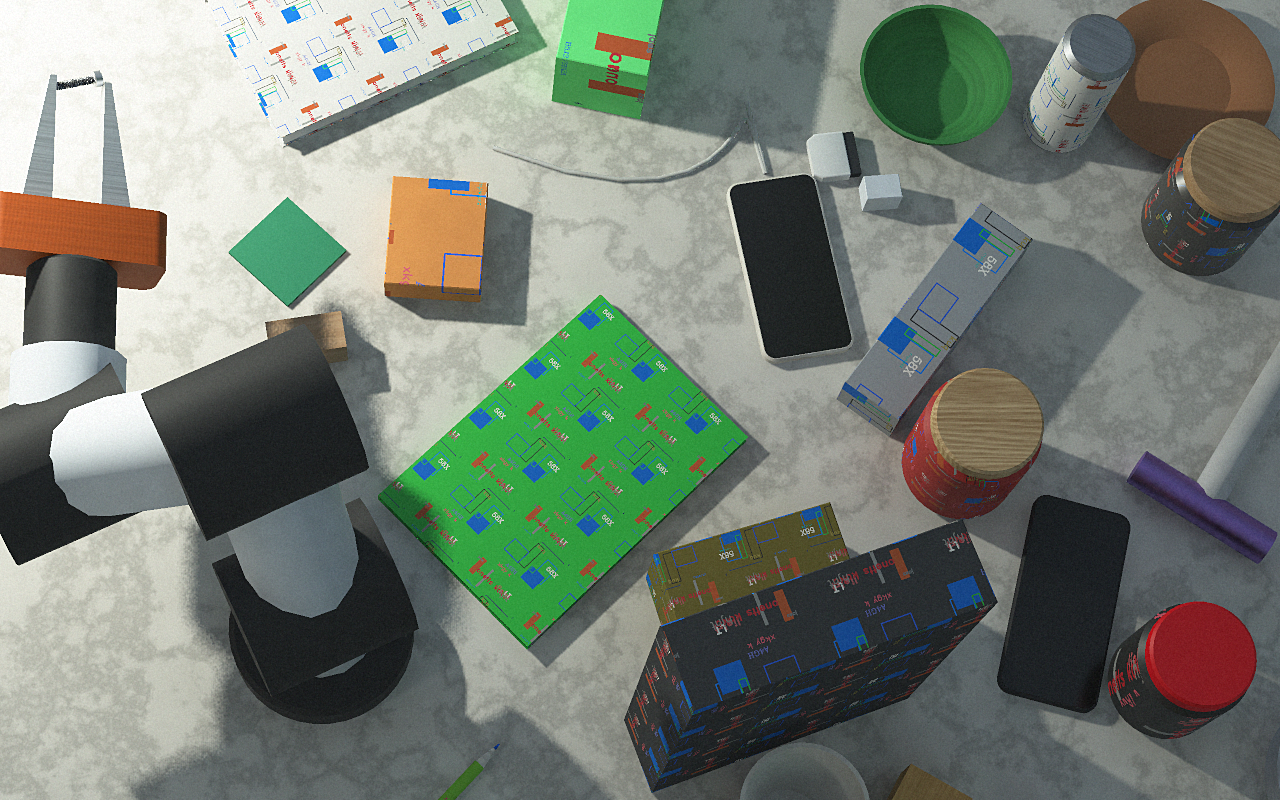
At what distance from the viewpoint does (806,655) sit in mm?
1388

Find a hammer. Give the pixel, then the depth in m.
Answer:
[1221,473], 1.728 m

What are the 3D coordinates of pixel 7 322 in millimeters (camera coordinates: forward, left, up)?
(1719, 456, 56)

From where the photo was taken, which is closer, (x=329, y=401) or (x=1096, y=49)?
(x=329, y=401)

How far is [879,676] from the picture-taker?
1520 millimetres

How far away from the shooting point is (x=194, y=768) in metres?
1.629

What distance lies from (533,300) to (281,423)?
0.412m

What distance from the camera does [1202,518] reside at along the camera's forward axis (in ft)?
5.645

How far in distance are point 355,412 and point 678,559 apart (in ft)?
0.876

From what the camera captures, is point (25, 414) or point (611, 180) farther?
point (611, 180)

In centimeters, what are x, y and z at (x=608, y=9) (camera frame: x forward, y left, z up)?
(175.2, 2.3, 28.7)

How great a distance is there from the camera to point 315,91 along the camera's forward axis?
1.776 metres

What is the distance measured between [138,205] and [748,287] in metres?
0.453

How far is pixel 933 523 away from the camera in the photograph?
172.6 centimetres

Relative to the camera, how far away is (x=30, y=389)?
149.9 centimetres

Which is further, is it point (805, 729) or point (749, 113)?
point (749, 113)

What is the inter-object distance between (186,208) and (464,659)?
0.396m

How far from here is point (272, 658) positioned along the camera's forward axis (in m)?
1.507
